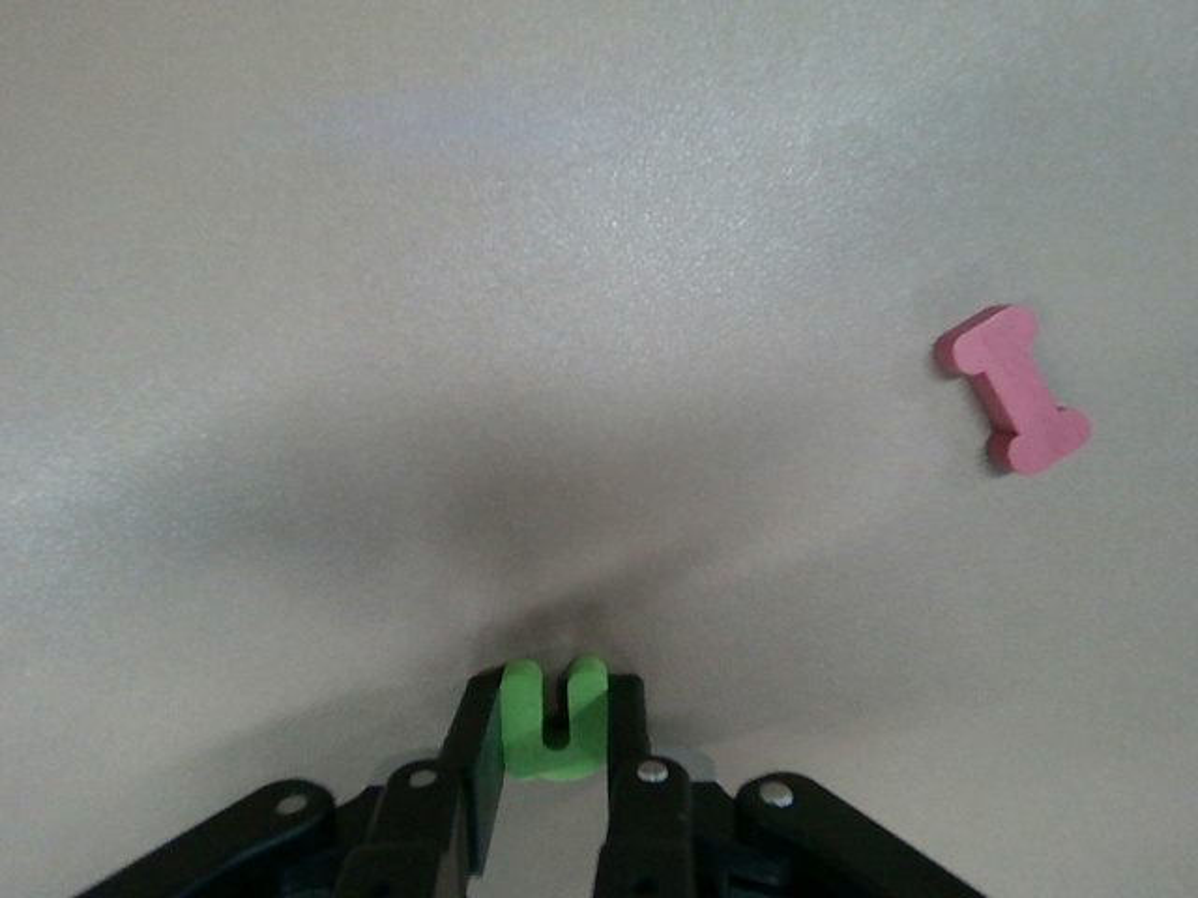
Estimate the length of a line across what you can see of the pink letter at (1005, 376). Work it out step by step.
Physical span ≈ 3.3 cm
Edges: (971, 316), (1054, 463)
Apparent span = √((1054 - 971)² + (463 - 316)²) = 169 px
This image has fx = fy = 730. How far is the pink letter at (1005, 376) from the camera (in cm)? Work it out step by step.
Distance = focal length · physical span / apparent span = 730 · 3.3 / 169 = 14.3 cm
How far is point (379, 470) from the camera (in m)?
0.148
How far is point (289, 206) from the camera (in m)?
0.140
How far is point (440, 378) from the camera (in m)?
0.145
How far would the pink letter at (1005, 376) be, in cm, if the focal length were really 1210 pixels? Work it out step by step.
Distance = focal length · physical span / apparent span = 1210 · 3.3 / 169 = 23.6 cm
